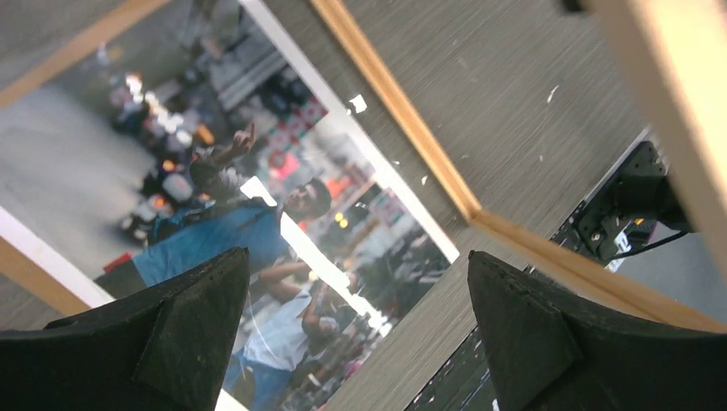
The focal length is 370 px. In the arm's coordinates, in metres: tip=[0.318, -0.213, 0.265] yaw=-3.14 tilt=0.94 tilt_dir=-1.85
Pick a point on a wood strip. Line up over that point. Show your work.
Wood strip: pixel (64, 60)
Going straight down, the gripper lands at: (276, 229)
Error right in the image ≈ -0.176 m
Error up in the image ≈ 0.141 m
Image right, in the arm's axes = (cos(yaw), sin(yaw)) = (cos(-3.14), sin(-3.14)) = (-1.000, -0.002)
Image up, in the arm's axes = (-sin(yaw), cos(yaw)) = (0.002, -1.000)
Move = error right × image right + error up × image up = -0.176 × (-1.000, -0.002) + 0.141 × (0.002, -1.000) = (0.176, -0.141) m
Target = tip + move = (0.318, -0.213) + (0.176, -0.141) = (0.494, -0.354) m
Length of the move = √(0.176² + (-0.141)²) = 0.226 m
Lined up before the move (within 0.02 m)? 0.226 ≥ 0.02, so no
